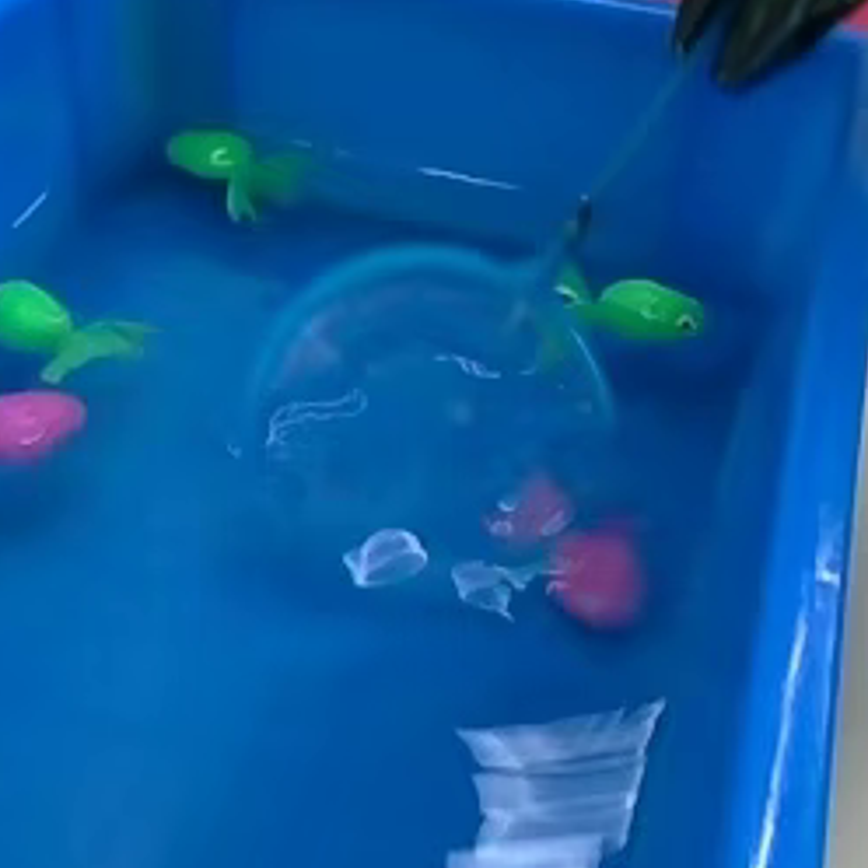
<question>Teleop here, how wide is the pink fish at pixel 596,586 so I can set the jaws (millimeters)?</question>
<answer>16 millimeters</answer>
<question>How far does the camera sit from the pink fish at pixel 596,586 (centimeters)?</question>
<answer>24.9 centimeters</answer>
